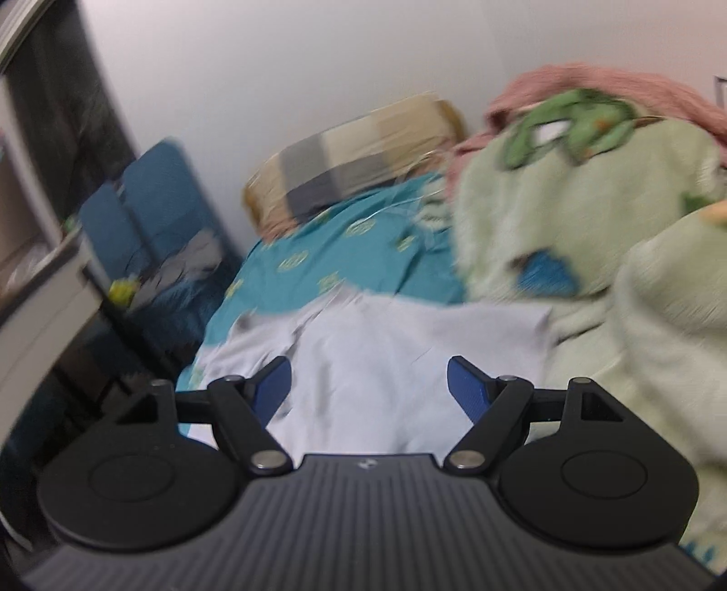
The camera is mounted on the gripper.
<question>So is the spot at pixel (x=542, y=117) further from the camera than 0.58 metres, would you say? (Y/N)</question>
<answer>N</answer>
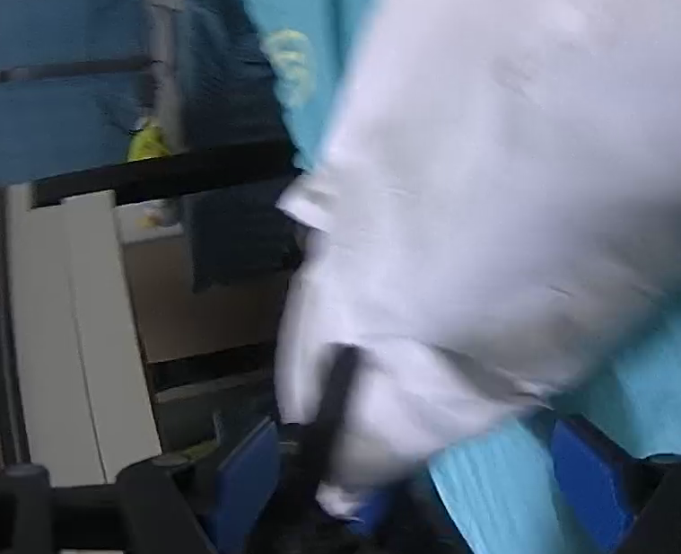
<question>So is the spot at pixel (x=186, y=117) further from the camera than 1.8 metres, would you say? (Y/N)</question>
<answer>N</answer>
